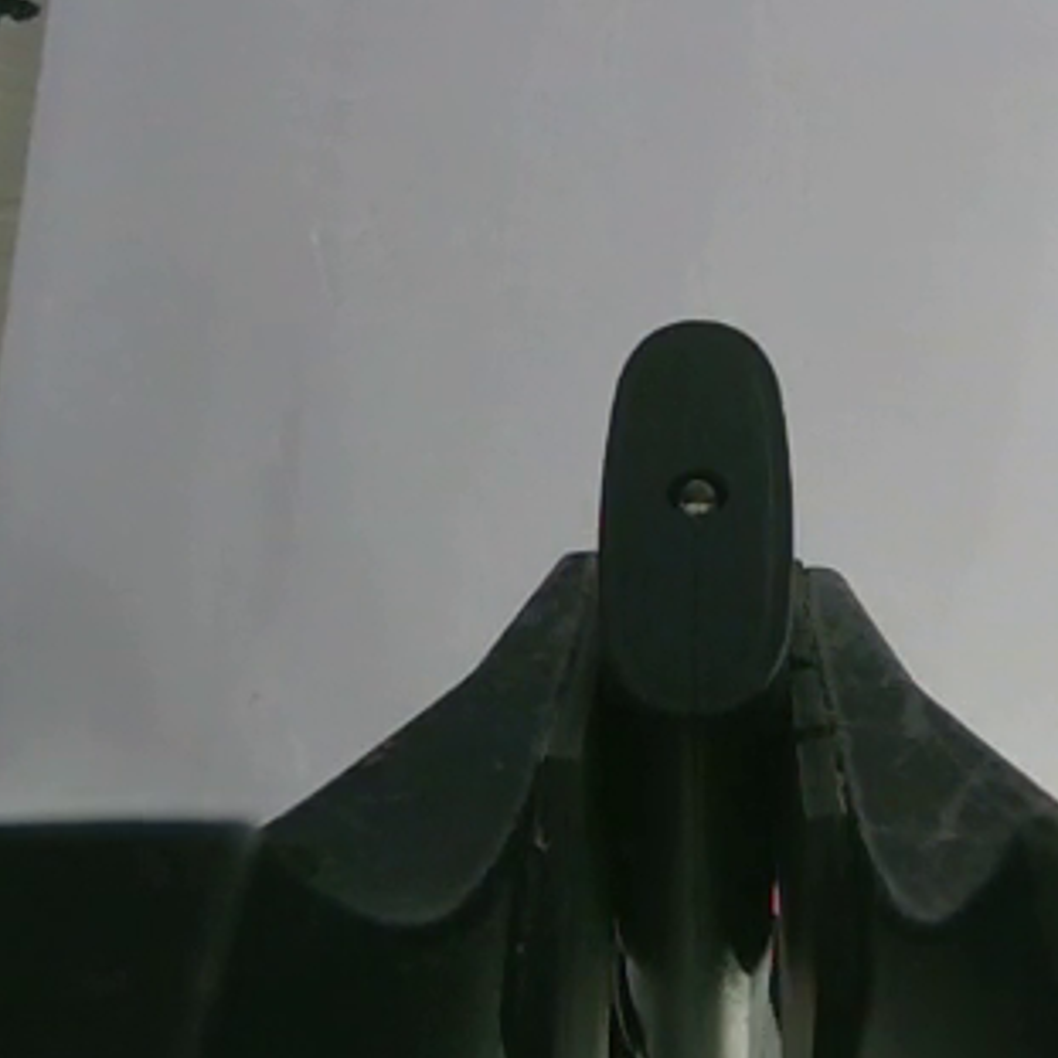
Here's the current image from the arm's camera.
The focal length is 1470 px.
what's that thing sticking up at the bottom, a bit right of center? it looks like a dark, rounded gripper finger with a small hole in it.
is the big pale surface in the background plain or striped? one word plain
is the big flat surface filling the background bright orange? no, it's grayish white
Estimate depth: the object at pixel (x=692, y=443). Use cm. Approx. 11.5cm.
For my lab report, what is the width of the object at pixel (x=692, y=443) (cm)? Approx. 1.4cm.
